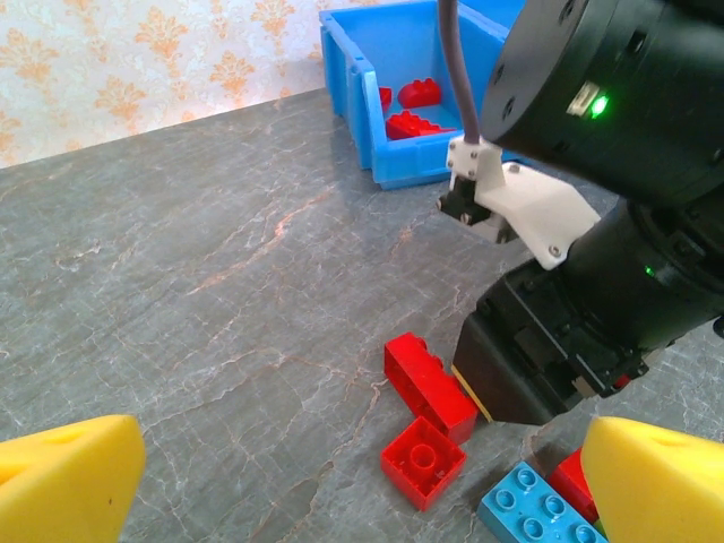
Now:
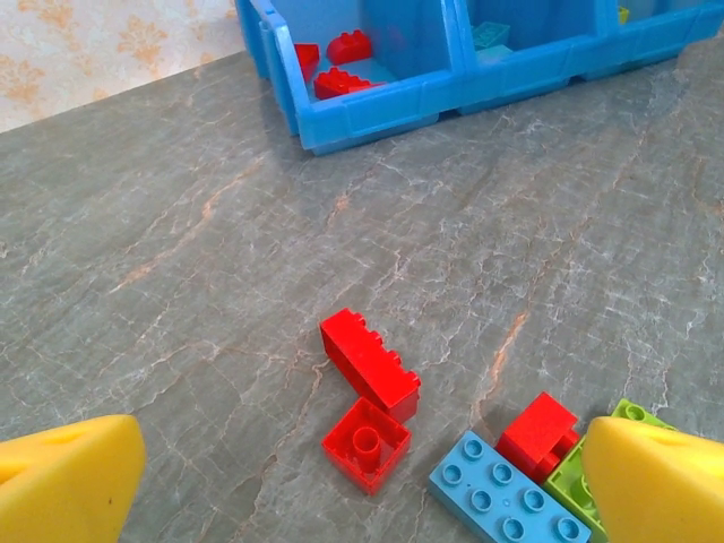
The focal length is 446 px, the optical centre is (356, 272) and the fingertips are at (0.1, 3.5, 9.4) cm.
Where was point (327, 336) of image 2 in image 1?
[390, 356]
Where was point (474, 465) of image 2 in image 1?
[527, 494]
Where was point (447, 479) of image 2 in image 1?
[500, 503]
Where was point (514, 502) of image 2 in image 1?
[565, 536]
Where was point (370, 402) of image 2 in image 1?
[428, 421]
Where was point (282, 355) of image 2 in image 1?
[343, 370]
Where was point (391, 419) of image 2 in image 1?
[448, 440]
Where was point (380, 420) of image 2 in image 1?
[437, 440]
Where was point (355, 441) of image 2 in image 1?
[413, 456]
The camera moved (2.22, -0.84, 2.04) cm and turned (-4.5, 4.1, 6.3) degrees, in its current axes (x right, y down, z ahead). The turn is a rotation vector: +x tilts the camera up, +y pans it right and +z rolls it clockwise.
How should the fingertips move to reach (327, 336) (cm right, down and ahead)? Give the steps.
Same point in image 1: (390, 356)
Lens distortion: small
Without the rotation = (390, 356) rotated by (4.5, -4.1, -6.3) degrees = (365, 318)
Parallax in x = 365 - 327 = 38 px
Pixels from centre = 365 - 356 = 9 px
Depth = (focal length * move right - pixels from centre * move ahead) / parallax = (446 * 2.22 - 9 * 2.04) / 38 = (990.12 - 18.36) / 38 = 971.76 / 38 = 25.6 cm
Right of the camera = (x - centre x) * depth / focal length = (327 - 356) * 25.6 / 446 = -1.7 cm
Down from the camera = (y - centre y) * depth / focal length = (336 - 272) * 25.6 / 446 = 3.7 cm
Offset = (right, down, depth) - fingertips = (-1.7, 3.7, 25.6) - (0.1, 3.5, 9.4) = (-1.8, 0.2, 16.2) cm
Would closing now pinch that exact spot? no
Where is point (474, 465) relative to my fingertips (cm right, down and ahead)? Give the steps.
Same point in image 1: (527, 494)
Lens distortion: small
Without the rotation = (527, 494) rotated by (4.5, -4.1, -6.3) degrees = (506, 430)
Parallax in y = 430 - 465 = -35 px
Pixels from centre = 430 - 272 = 158 px
Depth = (focal length * move down - pixels from centre * move ahead) / parallax = (446 * (-0.84) - 158 * 2.04) / (-35) = (-374.64 - 322.32) / (-35) = -696.96 / (-35) = 19.9 cm
Right of the camera = (x - centre x) * depth / focal length = (474 - 356) * 19.9 / 446 = 5.3 cm
Down from the camera = (y - centre y) * depth / focal length = (465 - 272) * 19.9 / 446 = 8.6 cm
Offset = (right, down, depth) - fingertips = (5.3, 8.6, 19.9) - (0.1, 3.5, 9.4) = (5.2, 5.1, 10.5) cm
Would closing now pinch that exact spot? no
